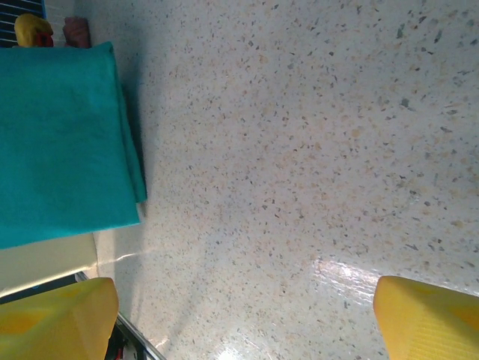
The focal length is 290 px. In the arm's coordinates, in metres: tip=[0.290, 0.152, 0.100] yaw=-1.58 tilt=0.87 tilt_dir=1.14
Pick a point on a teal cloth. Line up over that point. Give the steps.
Teal cloth: at (72, 179)
Going straight down, the gripper lands at: (371, 231)
Gap right in the image ~ -0.275 m
Gap up in the image ~ 0.011 m
Image right, in the arm's axes = (cos(yaw), sin(yaw)) = (cos(-1.58), sin(-1.58)) = (-0.009, -1.000)
Image up, in the arm's axes = (-sin(yaw), cos(yaw)) = (1.000, -0.009)
Move = gap right * image right + gap up * image up = -0.275 * (-0.009, -1.000) + 0.011 * (1.000, -0.009) = (0.013, 0.275) m
Target = tip + move = (0.290, 0.152) + (0.013, 0.275) = (0.303, 0.427) m
Length of the move = sqrt(0.013**2 + 0.275**2) = 0.275 m
Lined up to begin with (within 0.02 m)? 0.275 >= 0.02, so no
